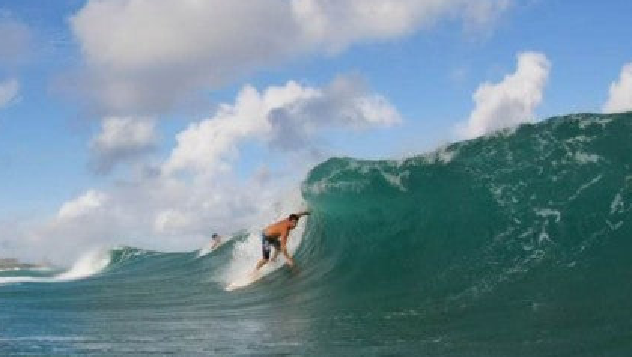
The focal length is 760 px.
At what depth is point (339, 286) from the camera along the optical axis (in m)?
11.4

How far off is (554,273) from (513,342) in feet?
9.20

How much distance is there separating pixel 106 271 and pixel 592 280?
87.7 feet

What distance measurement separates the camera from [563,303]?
7456mm

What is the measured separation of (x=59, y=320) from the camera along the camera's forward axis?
375 inches

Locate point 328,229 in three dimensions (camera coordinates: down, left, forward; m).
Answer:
(1.06, -0.26, 15.69)

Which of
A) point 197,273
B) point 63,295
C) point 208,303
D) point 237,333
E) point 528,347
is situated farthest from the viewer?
point 197,273

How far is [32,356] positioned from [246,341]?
1.95 metres

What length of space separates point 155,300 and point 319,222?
4.67 meters

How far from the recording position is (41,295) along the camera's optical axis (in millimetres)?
14838

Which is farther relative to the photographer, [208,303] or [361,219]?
[361,219]

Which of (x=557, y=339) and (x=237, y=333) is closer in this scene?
(x=557, y=339)

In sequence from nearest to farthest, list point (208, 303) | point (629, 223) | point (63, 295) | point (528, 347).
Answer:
point (528, 347), point (629, 223), point (208, 303), point (63, 295)

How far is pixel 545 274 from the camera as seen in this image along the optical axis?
8.76 meters

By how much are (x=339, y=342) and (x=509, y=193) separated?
5968 mm

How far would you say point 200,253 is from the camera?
26010 millimetres

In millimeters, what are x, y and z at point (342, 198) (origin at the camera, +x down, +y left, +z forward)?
(425, -567, 16339)

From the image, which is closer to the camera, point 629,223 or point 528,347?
point 528,347

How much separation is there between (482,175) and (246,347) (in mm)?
7238

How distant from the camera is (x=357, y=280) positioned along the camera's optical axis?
37.4 feet

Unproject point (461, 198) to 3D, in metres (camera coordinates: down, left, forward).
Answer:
(0.33, -2.40, 12.58)

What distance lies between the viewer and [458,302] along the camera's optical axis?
8.41m

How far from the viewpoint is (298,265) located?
14.7m
